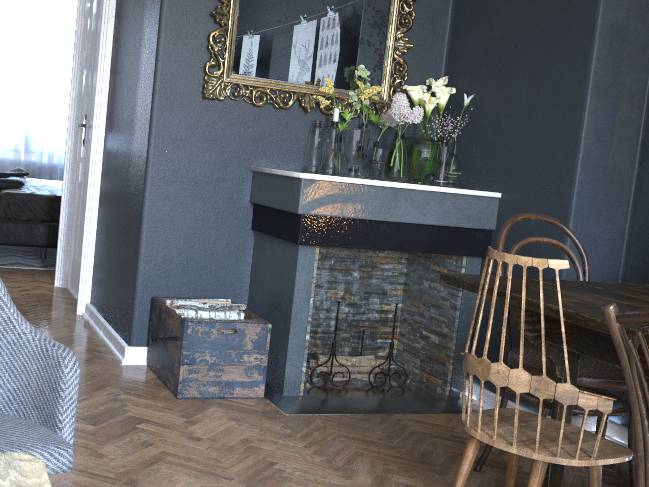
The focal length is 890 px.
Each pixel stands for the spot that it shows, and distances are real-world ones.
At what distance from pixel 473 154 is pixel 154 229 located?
156 cm

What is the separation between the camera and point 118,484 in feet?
8.62

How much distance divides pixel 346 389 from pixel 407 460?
91cm

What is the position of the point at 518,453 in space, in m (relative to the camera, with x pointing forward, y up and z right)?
(2.21, -0.52, 0.48)

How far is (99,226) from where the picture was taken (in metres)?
4.96

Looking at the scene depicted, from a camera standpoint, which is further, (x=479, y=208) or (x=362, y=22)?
(x=362, y=22)

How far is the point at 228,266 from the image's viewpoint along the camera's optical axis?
424 cm

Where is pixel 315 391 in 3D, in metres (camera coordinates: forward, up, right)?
(3.97, -0.66, -0.04)

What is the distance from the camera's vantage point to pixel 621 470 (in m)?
3.38

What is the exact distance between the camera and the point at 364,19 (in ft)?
14.3

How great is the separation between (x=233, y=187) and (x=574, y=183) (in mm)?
1542

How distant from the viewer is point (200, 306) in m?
3.89

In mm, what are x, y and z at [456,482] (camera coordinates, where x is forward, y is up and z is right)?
(2364, -631, 347)

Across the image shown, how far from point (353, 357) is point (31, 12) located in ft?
21.1

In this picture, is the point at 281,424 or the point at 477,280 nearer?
the point at 477,280

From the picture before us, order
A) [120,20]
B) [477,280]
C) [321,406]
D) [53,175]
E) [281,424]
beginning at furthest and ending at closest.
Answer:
1. [53,175]
2. [120,20]
3. [321,406]
4. [281,424]
5. [477,280]

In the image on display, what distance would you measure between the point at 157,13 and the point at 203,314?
139cm

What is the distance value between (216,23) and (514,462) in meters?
2.46

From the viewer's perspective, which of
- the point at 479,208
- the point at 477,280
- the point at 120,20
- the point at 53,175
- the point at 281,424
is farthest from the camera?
the point at 53,175

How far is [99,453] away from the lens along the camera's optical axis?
2865 mm

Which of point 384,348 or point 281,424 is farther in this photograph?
point 384,348

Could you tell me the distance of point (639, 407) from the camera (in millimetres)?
1749

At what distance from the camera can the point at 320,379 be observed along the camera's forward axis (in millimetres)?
4132
